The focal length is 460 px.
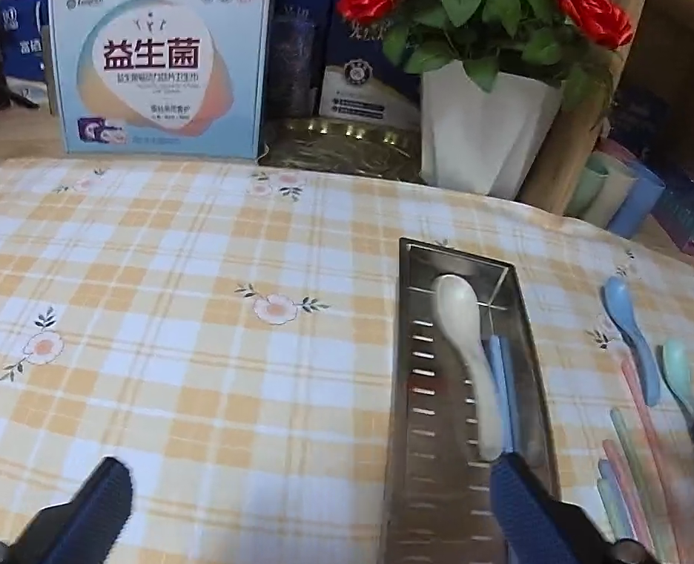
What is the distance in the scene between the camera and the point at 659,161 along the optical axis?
704 millimetres

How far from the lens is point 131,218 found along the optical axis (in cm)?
38.1

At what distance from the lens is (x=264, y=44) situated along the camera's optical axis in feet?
1.512

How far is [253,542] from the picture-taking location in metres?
0.197

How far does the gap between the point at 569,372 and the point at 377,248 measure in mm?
195

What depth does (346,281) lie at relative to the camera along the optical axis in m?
0.362

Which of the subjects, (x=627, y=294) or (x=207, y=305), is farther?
(x=627, y=294)

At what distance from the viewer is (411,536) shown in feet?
0.700

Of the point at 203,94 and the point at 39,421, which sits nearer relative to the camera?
the point at 39,421

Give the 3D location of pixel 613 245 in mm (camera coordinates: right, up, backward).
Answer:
(333, 53, -500)

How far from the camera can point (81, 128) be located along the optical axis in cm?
50.4

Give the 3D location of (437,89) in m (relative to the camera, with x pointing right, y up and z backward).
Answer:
(0.098, 0.206, -0.451)

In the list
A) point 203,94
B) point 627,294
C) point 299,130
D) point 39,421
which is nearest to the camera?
point 39,421

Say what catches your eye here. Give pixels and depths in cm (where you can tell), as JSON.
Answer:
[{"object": "blue spoon", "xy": [626, 317], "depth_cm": 38.8}, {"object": "printed box", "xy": [159, 65], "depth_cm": 46.4}, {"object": "green spoon", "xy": [678, 369], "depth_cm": 34.2}, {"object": "light blue utensil", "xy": [506, 384], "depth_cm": 29.2}, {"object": "steel utensil tray", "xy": [411, 429]}, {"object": "white spoon", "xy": [467, 340], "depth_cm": 31.3}]

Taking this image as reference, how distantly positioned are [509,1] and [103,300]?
38.1cm

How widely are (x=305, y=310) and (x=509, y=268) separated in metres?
0.163

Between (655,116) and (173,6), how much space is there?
80.3 centimetres

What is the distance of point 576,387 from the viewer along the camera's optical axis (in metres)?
0.320
